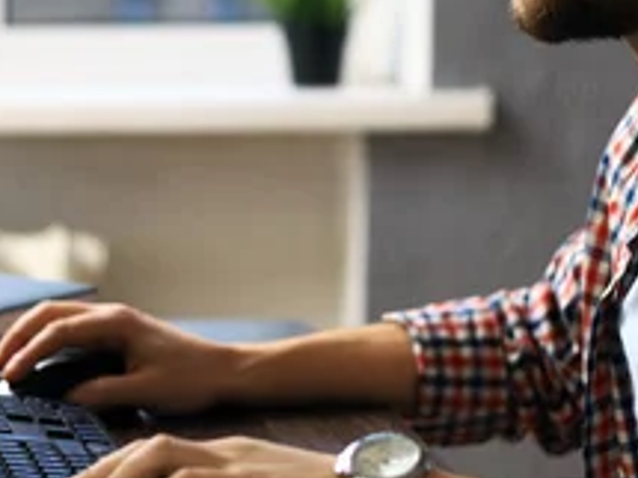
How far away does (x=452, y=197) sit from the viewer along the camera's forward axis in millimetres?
2632

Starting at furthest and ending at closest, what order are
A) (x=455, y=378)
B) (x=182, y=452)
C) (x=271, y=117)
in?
1. (x=271, y=117)
2. (x=455, y=378)
3. (x=182, y=452)

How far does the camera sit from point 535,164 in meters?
2.63

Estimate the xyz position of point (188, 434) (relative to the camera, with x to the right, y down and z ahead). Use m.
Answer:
(-0.08, 0.13, 1.40)

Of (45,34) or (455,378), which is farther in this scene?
(45,34)

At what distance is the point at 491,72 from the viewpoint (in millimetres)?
2610

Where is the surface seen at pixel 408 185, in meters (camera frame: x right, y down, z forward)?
(0.11, -0.06, 2.63)

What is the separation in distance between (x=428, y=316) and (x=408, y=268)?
1006 mm

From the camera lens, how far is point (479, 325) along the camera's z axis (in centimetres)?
162

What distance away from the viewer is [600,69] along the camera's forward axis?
262cm

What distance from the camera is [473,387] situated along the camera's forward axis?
1.60m

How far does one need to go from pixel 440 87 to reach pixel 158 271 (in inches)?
17.0

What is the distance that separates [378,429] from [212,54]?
147cm

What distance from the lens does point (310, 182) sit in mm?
2750

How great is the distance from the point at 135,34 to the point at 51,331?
1447mm

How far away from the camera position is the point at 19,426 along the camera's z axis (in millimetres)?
1268

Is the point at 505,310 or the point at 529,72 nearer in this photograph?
the point at 505,310

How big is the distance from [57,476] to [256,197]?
162cm

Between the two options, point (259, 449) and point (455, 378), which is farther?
point (455, 378)

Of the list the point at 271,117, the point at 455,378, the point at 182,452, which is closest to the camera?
the point at 182,452

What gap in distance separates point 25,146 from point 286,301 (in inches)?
15.4

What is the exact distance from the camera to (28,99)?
2577 millimetres

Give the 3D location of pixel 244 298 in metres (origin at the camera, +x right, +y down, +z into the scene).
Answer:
(-0.09, 0.08, 2.76)
